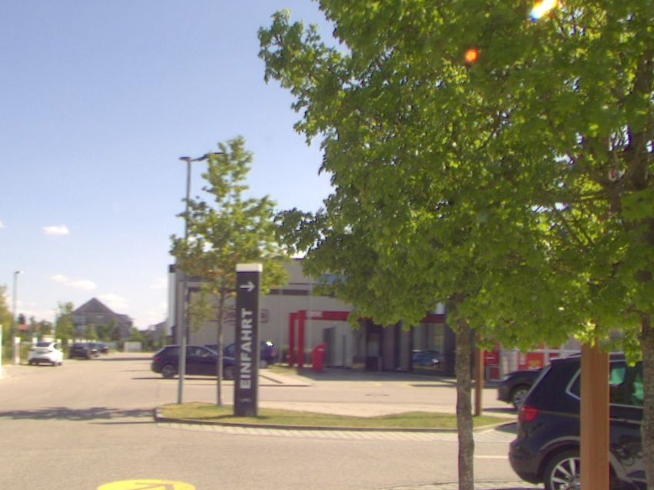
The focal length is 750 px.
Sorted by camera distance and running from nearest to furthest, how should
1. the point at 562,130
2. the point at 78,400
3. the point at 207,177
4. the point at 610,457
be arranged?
the point at 562,130 < the point at 610,457 < the point at 207,177 < the point at 78,400

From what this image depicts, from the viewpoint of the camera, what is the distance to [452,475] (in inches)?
379

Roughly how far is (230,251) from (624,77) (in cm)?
1431

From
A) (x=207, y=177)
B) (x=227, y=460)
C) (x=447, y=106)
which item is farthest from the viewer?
(x=207, y=177)

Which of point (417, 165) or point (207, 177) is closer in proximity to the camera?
point (417, 165)

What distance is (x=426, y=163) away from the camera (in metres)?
3.62

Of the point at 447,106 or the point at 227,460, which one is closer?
the point at 447,106

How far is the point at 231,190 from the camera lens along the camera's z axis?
18.0 metres

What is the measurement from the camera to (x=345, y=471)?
9.44 m

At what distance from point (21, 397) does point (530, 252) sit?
20.3 m

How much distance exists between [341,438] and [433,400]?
11.6 meters

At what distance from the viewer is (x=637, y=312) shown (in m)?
3.45

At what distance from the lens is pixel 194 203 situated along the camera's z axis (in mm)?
17619

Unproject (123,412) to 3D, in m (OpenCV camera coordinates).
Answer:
(-4.58, 3.62, 16.35)

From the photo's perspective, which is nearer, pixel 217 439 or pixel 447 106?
pixel 447 106

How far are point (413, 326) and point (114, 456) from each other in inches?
252

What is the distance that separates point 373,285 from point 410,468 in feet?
19.8

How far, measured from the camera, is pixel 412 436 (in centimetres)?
1387

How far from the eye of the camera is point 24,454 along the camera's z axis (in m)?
9.78

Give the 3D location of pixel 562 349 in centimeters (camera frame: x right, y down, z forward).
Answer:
(93, 42, 322)

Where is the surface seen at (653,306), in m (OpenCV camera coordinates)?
(1.27, 0.25, 3.24)

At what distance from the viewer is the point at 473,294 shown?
462cm

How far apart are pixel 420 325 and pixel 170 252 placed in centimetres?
1305
